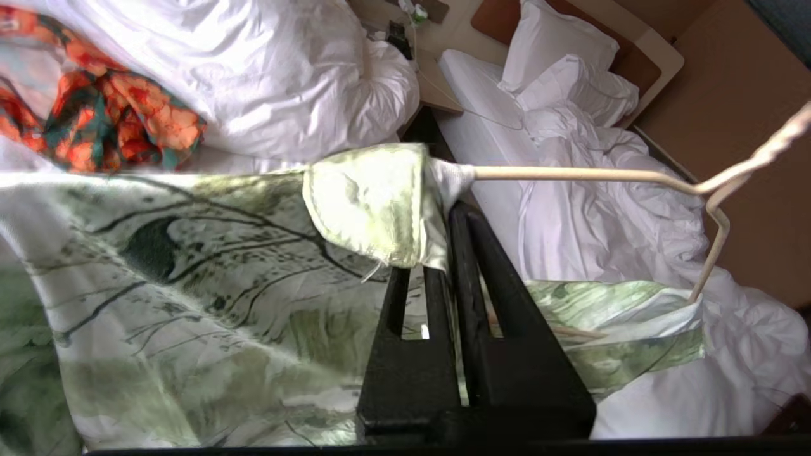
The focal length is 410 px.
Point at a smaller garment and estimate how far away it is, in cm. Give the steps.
Pixel: (114, 120)
Edges: (47, 157), (110, 57)
Apparent size = √((110 − 47)² + (157 − 57)²) = 118 px
Actual size ≈ 22.4 cm
Distance = focal length × actual size / apparent size = 410 × 22.4 / 118 = 77.8 cm
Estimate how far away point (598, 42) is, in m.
1.958
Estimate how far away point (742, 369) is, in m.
1.310
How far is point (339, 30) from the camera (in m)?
1.007
